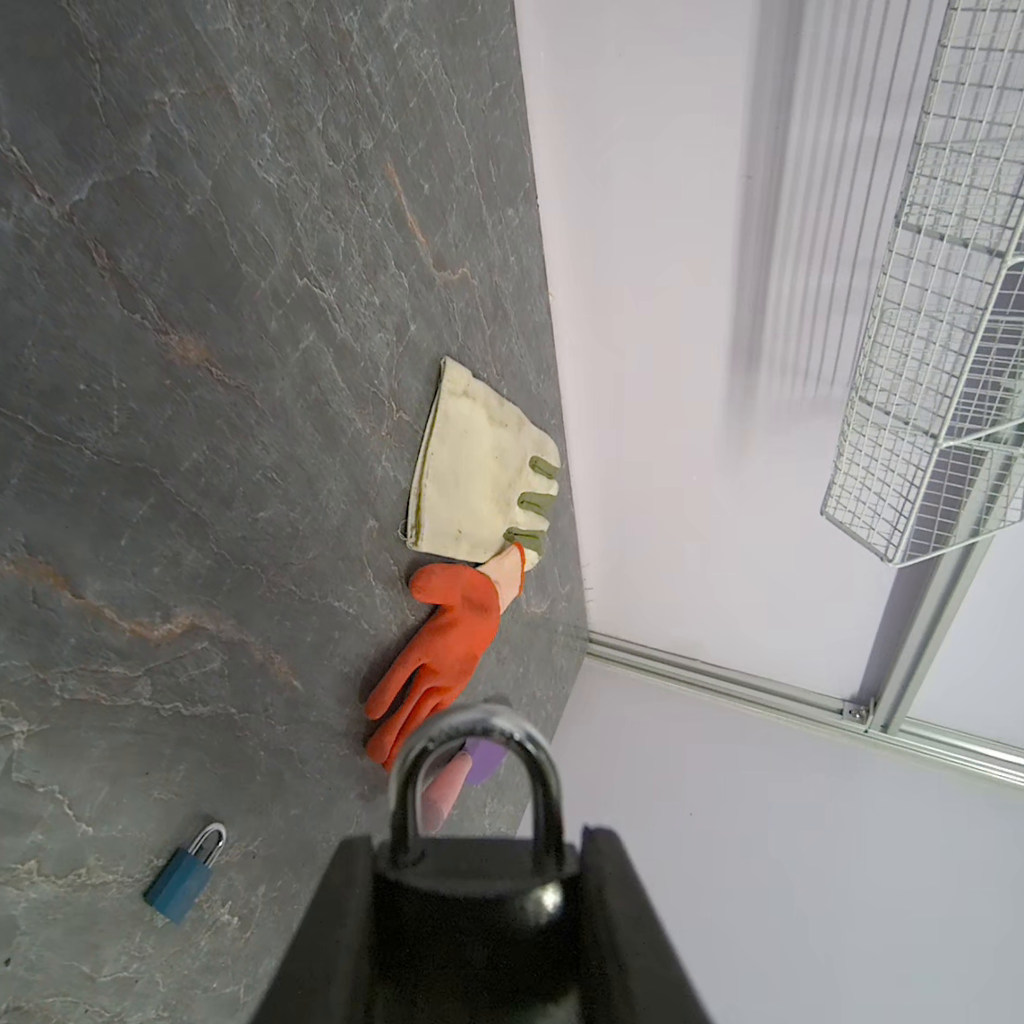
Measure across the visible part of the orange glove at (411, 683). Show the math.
True size ≈ 15.8 cm
Edges: (372, 758), (473, 568)
Size in pixels = √((473 − 372)² + (758 − 568)²) = 215 px
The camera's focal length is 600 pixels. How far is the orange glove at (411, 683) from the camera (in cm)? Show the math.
Depth = focal length × true size / size in pixels = 600 × 15.8 / 215 = 44.1 cm
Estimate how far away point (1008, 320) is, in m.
0.44
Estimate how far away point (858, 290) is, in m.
0.50
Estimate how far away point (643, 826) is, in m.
0.78
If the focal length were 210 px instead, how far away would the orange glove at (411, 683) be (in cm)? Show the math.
Depth = focal length × true size / size in pixels = 210 × 15.8 / 215 = 15.4 cm
